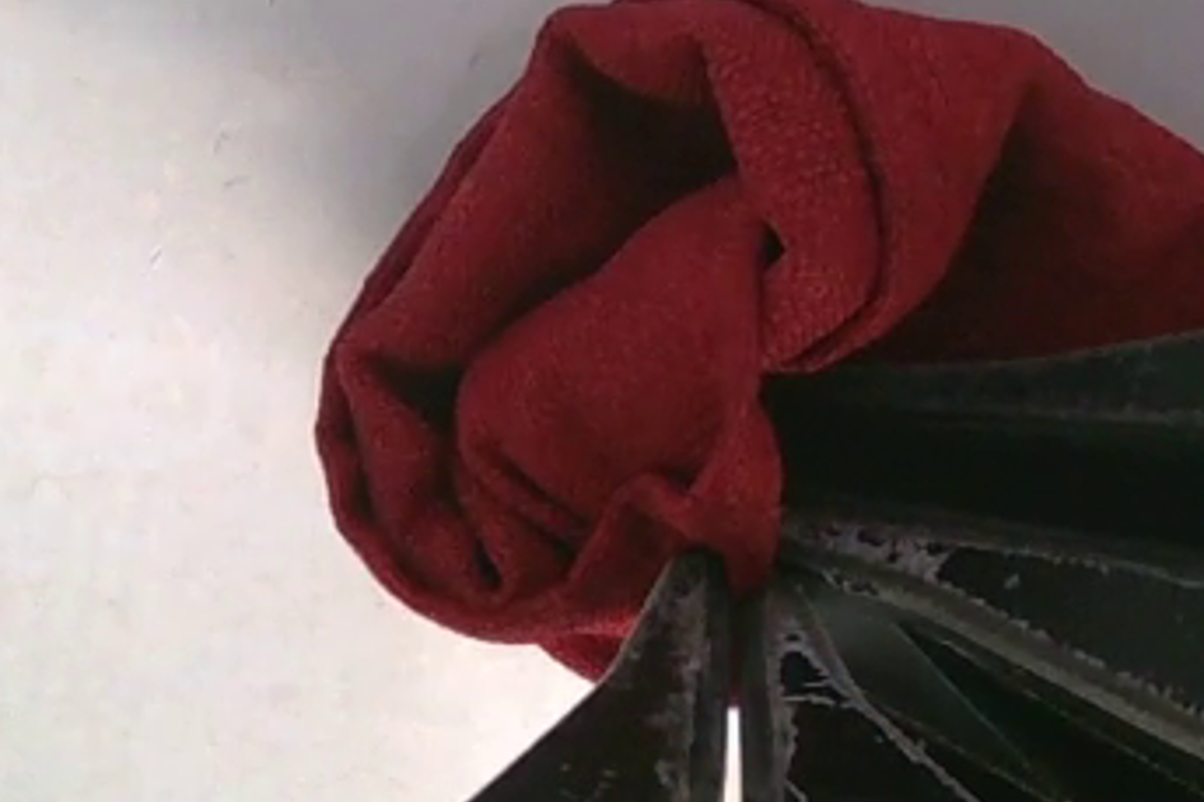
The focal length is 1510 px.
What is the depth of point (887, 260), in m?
0.123
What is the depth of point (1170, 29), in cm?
15.9
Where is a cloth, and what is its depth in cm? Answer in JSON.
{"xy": [789, 183], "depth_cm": 12.0}
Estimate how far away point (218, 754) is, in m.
0.200
